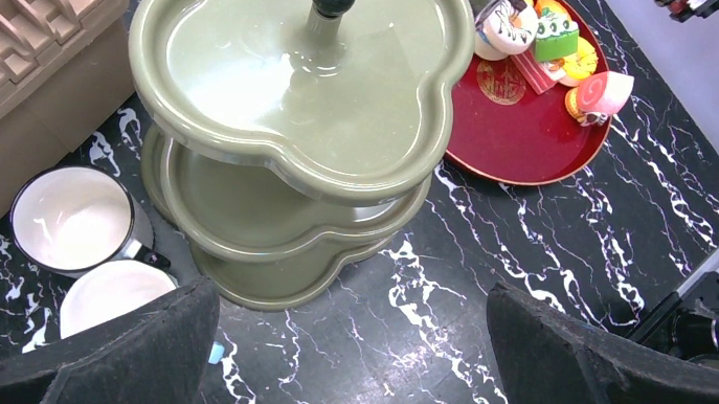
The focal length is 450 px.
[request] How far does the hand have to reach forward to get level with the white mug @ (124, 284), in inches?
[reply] ~4.1 in.
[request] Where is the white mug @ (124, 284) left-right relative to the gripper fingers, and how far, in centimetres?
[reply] Left 17.3 cm.
